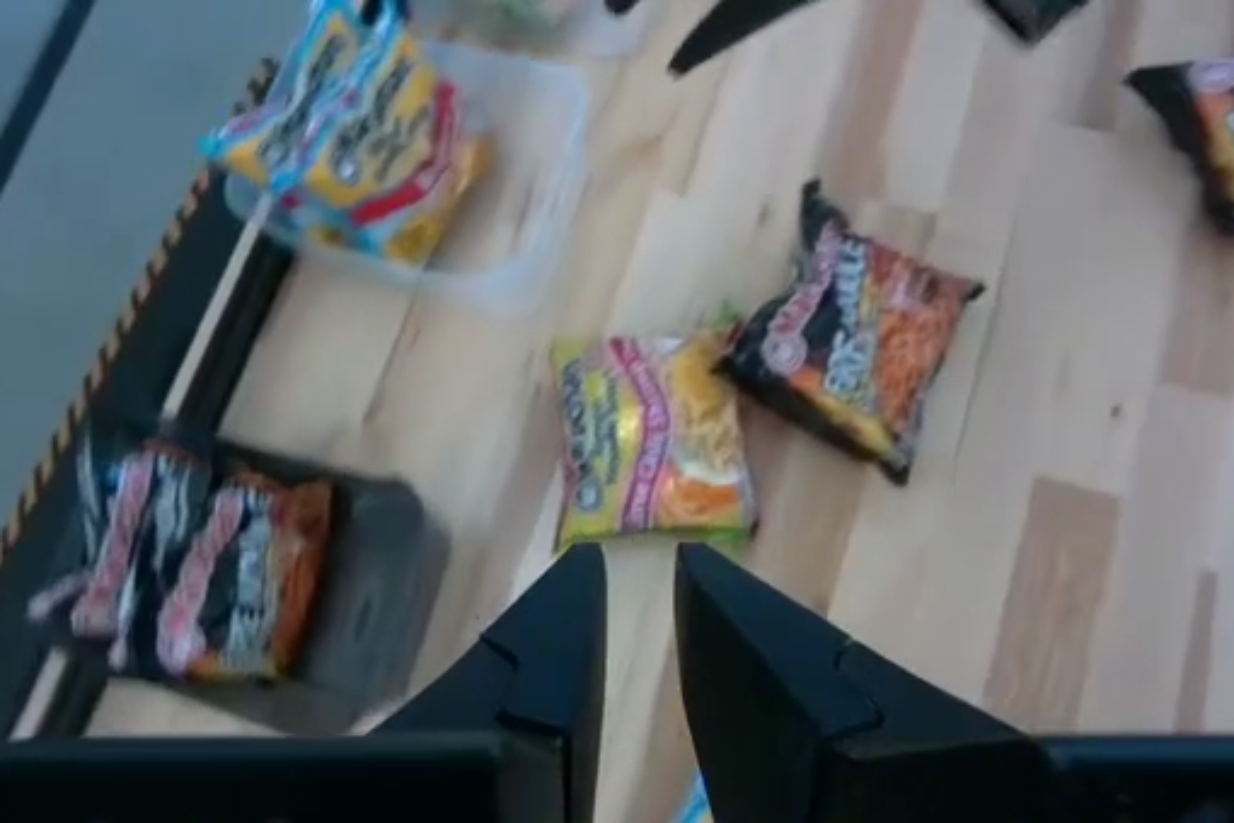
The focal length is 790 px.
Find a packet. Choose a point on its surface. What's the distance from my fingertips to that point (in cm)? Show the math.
Where the fingertips would meet: at (635, 579), depth ≈ 11.0 cm
Packet: at (838, 349), depth ≈ 42.1 cm
Ahead = object depth - fingertip depth = 42.1 - 11.0 = 31.1 cm
Right of the fingertips ≈ 13.8 cm
Down from the fingertips ≈ -6.9 cm
Distance = √(ahead² + right² + down²) = √(31.1² + 13.8² + (-6.9)²) = 34.7 cm
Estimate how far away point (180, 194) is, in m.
1.524
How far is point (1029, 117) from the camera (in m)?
0.490
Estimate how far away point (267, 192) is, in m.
0.450
